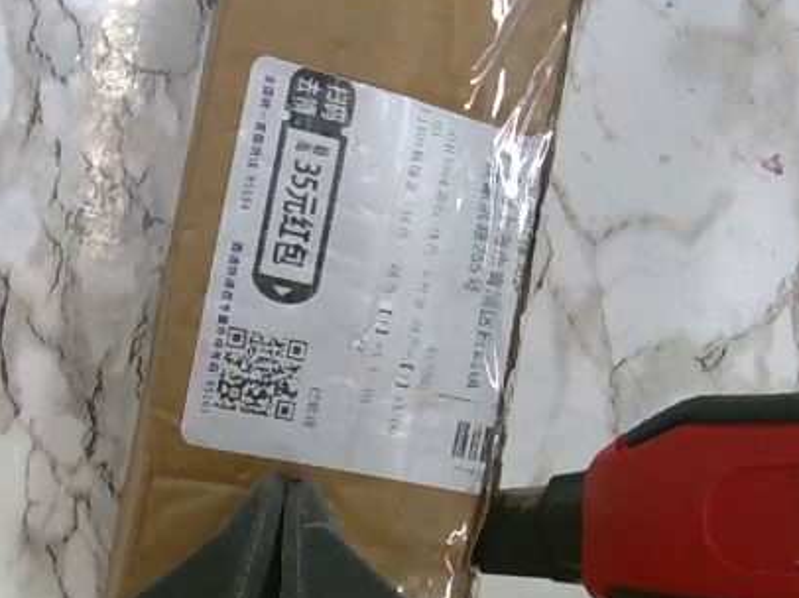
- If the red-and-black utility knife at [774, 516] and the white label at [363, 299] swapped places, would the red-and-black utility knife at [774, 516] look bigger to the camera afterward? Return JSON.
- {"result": "no"}
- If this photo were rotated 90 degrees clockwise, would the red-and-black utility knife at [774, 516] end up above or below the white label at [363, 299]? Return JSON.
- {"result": "below"}
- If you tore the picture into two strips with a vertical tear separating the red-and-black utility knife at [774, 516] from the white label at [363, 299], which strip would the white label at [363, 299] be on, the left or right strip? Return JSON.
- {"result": "left"}
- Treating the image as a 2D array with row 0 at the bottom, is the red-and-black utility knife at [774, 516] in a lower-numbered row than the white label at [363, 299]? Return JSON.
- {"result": "yes"}
